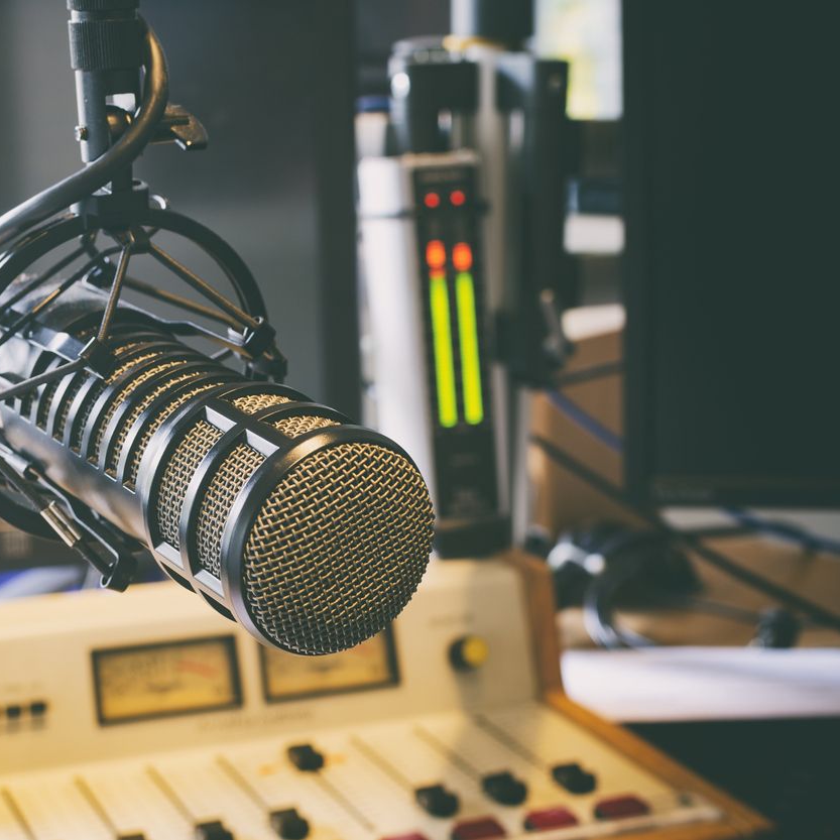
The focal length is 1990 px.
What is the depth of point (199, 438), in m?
0.632
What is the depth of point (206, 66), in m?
1.143
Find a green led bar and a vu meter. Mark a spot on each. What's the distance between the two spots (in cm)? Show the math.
Green led bar: pixel (443, 349), depth ~ 117.5 cm
Vu meter: pixel (436, 338), depth ~ 117.1 cm
Gap in the image plane ~ 0.8 cm
Depth gap = 117.5 - 117.1 = 0.4 cm
Straight-line distance = sqrt(gap in the image plane**2 + depth gap**2) = sqrt(0.8**2 + 0.4**2) = 0.9 cm
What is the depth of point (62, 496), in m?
0.668
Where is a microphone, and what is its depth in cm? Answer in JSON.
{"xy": [175, 460], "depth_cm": 63.1}
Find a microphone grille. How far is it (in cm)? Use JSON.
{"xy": [337, 549], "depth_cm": 59.9}
